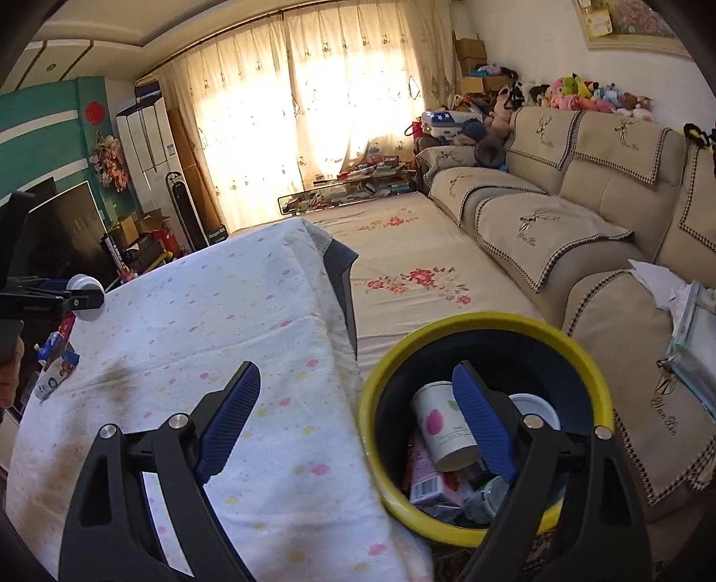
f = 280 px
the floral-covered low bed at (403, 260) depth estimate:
135.9cm.
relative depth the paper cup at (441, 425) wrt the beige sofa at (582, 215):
-54.8cm.
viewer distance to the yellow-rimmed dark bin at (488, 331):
27.3cm.
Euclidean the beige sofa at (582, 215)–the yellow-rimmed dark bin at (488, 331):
100.2cm.
